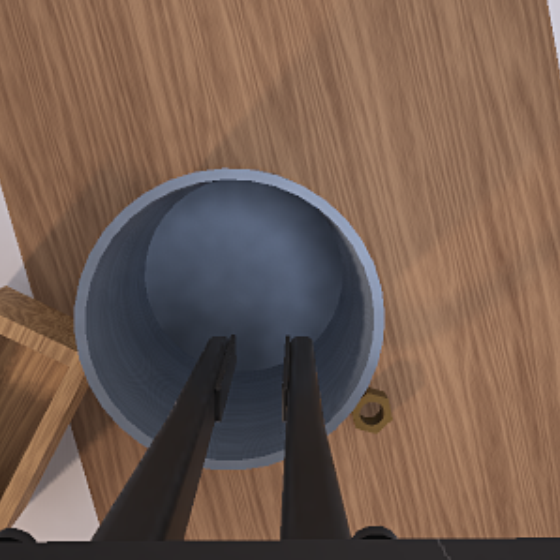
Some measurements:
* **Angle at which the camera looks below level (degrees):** 80
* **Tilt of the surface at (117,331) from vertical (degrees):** 0
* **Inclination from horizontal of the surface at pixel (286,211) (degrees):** 0
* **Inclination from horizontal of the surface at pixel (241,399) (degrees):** 90
